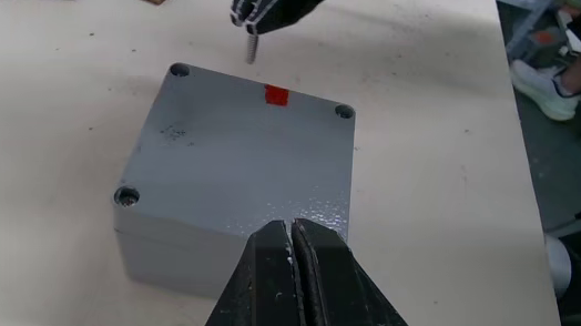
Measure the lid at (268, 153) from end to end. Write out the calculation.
Real size ≈ 7.5 cm
Edge pixels: (136, 146), (352, 159)
Apparent size = √((352 − 136)² + (159 − 146)²) = 216 px
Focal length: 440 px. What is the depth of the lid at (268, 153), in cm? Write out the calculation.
Depth = focal length × real size / apparent size = 440 × 7.5 / 216 = 15.3 cm
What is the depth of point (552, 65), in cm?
141.8
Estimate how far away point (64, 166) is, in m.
0.192
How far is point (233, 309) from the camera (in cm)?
6.9
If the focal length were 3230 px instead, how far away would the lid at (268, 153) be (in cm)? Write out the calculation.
Depth = focal length × real size / apparent size = 3230 × 7.5 / 216 = 112.2 cm
